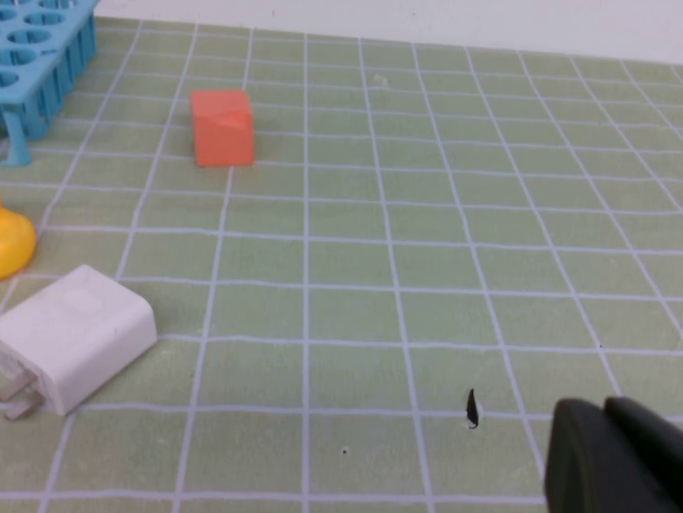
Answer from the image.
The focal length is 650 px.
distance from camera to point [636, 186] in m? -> 0.455 m.
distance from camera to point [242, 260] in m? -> 0.353 m.
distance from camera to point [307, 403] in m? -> 0.285 m.
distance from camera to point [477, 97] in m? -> 0.538 m.
